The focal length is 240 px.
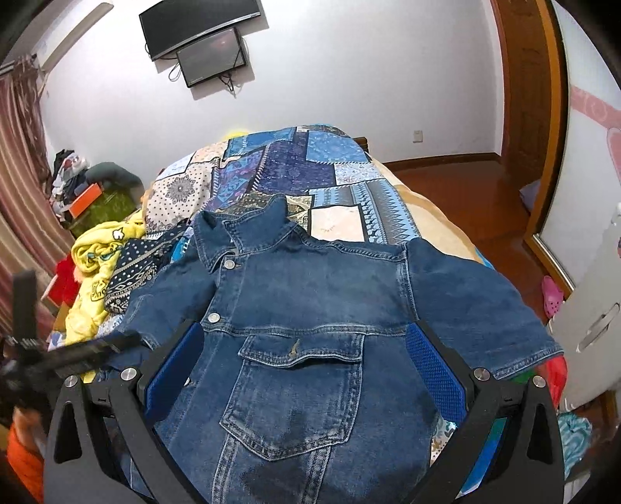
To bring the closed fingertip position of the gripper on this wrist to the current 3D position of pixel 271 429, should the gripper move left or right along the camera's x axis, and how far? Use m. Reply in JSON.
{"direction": "left", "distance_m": 0.026}

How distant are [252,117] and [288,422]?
1.620 meters

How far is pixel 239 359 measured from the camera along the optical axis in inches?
9.42

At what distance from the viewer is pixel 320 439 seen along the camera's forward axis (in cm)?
14.0

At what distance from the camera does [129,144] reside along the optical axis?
131.6cm

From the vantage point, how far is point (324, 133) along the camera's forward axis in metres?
0.777

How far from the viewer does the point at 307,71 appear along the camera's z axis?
116.6cm

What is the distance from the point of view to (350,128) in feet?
4.772

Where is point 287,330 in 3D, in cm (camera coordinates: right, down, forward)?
(-1.8, 8.5, 26.6)

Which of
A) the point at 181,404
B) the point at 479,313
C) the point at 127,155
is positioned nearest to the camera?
the point at 181,404

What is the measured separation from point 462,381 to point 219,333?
272 millimetres

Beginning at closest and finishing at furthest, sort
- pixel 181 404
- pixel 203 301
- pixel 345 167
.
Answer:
pixel 181 404, pixel 203 301, pixel 345 167

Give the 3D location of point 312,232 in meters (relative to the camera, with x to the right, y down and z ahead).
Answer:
(0.017, -0.043, 0.423)

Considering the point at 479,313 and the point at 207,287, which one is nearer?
the point at 479,313

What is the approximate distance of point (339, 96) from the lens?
129.5cm

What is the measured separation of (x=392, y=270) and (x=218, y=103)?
5.089ft

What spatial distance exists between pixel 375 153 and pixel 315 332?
65.23 inches

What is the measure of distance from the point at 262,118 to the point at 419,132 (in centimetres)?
113.9

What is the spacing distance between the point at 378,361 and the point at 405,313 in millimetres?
65

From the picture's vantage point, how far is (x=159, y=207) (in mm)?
659

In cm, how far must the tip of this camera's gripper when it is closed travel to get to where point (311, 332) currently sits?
13.5

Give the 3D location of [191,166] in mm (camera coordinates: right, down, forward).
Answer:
(-386, -312, 728)

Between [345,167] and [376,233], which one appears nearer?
[376,233]

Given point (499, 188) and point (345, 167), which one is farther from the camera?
point (499, 188)

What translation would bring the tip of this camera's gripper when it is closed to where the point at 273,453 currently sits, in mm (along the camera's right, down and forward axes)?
(-23, 110, 3)

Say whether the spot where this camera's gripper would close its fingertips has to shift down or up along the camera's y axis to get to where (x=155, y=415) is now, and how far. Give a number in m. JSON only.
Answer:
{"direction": "down", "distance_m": 0.018}

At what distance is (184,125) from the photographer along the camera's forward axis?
1322mm
